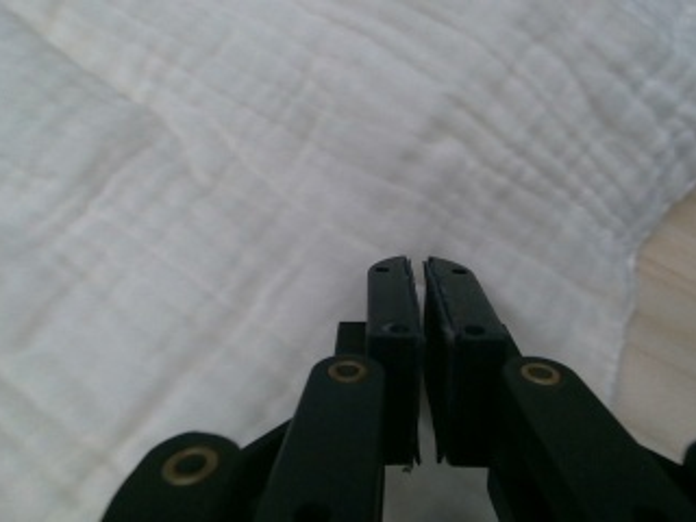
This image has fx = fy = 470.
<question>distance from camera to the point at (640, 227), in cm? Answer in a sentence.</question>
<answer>The estimated depth of the point at (640, 227) from the camera is 11.1 cm.</answer>
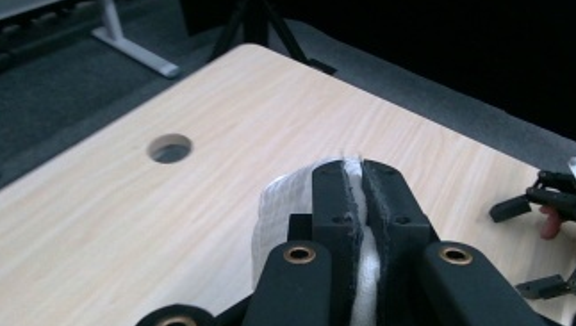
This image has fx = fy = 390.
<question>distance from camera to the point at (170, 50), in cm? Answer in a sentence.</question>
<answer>The estimated depth of the point at (170, 50) from the camera is 184.9 cm.</answer>
